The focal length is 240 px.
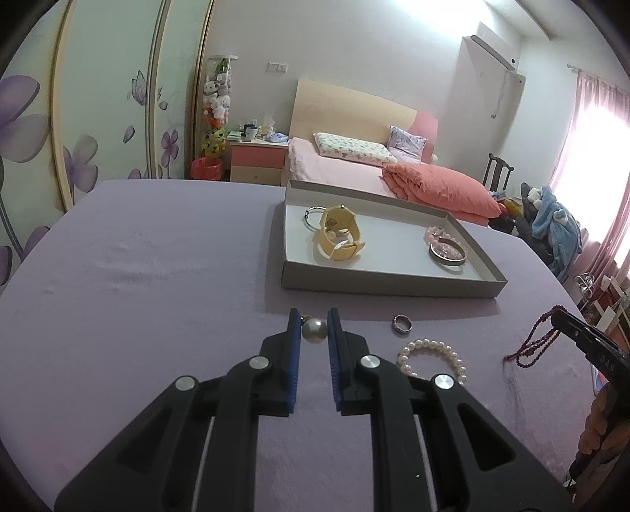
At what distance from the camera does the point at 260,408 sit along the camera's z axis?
0.06m

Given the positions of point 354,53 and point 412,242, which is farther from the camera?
point 354,53

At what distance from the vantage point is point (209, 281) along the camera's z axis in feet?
0.74

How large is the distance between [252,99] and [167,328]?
216.5 cm

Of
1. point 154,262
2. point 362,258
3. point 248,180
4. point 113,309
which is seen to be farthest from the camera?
point 248,180

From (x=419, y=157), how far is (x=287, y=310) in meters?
2.39

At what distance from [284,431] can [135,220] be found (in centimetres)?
32.6

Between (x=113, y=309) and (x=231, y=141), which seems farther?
(x=231, y=141)

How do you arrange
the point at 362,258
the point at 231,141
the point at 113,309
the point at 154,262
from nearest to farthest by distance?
1. the point at 113,309
2. the point at 154,262
3. the point at 362,258
4. the point at 231,141

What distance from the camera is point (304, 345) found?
195 millimetres

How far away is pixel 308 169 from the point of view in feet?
4.67

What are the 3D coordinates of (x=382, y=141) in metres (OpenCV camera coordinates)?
(0.665, -1.113, 2.084)

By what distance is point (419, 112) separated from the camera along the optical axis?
1.94 metres

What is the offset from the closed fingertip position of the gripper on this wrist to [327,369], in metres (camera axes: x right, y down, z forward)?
(0.011, 0.056, 0.050)

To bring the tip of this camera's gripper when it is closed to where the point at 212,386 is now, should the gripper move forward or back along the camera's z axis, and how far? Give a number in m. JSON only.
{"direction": "back", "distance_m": 0.066}

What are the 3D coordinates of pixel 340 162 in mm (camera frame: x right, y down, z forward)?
(189, -687, 1671)

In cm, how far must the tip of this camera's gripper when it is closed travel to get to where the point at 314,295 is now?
11.1

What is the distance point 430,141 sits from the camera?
83.09 inches

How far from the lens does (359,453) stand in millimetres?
127

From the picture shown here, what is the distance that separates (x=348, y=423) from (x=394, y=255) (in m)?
0.24

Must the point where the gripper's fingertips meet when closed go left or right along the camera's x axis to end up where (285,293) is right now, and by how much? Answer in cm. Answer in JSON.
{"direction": "left", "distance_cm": 2.8}

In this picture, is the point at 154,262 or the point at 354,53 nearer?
the point at 154,262

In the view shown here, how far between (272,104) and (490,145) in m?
2.63

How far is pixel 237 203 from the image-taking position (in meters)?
0.36

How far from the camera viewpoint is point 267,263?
0.27 meters

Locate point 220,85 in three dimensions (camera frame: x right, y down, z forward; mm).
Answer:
(-745, -1359, 1459)

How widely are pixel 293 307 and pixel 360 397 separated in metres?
0.17
